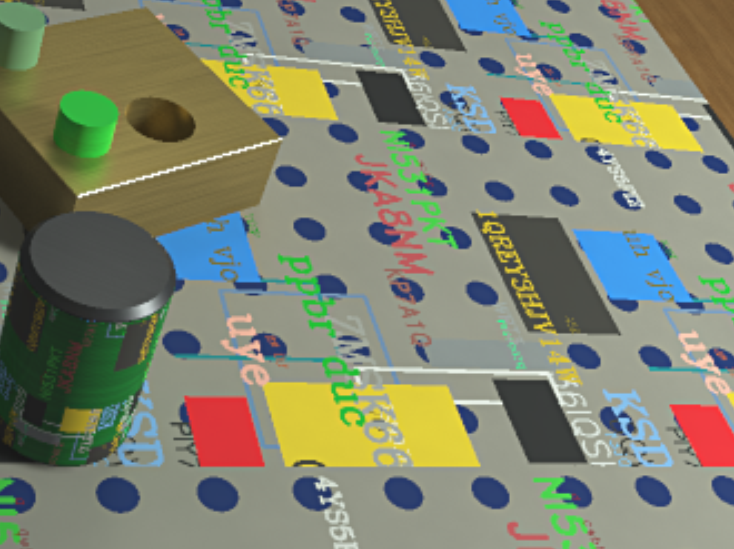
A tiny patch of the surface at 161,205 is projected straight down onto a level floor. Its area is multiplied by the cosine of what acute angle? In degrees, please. approx. 90°
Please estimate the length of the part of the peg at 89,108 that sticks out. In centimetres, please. approx. 2.2 centimeters
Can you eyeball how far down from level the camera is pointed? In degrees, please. approx. 39°
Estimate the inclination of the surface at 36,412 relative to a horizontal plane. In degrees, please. approx. 90°
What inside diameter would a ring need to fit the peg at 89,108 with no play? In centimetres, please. approx. 3.3 centimeters
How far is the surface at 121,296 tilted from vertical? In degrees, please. approx. 89°
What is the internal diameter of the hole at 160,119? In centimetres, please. approx. 4.3 centimeters
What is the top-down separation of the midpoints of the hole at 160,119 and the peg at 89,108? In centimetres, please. approx. 5.7 centimeters
